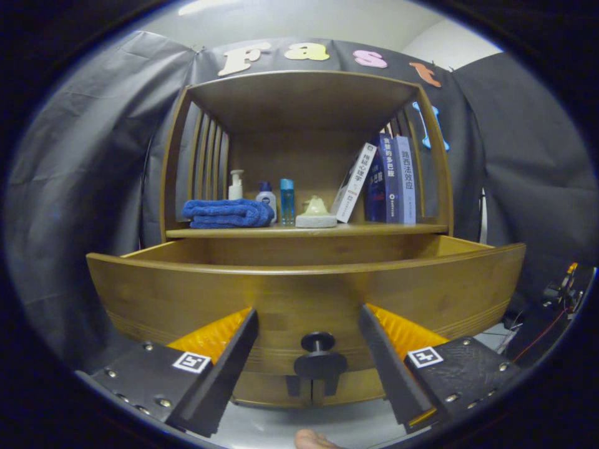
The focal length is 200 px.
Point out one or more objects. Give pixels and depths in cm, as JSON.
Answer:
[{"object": "drawer", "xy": [303, 287], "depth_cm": 14.6}]

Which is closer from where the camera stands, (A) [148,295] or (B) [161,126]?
(A) [148,295]

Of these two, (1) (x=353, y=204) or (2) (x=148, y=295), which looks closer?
(2) (x=148, y=295)

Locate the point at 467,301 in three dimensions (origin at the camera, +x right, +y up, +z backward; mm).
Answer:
(175, -91, -145)

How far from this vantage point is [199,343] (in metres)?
0.085

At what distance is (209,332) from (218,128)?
64.0 cm

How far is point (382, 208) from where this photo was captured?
49.4 centimetres

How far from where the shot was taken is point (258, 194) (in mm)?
607

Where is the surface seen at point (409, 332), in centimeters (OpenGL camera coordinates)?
(6.4, -7.3, -9.1)

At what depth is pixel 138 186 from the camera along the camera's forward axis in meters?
0.608

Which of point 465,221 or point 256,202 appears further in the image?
point 465,221

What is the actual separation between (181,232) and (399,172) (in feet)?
1.637

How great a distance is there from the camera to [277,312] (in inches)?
5.79

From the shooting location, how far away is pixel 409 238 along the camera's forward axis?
16.70 inches

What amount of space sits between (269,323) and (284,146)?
656 mm

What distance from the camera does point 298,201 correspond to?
0.672 metres

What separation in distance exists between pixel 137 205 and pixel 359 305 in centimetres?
82.8

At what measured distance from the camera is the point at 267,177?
0.670 metres
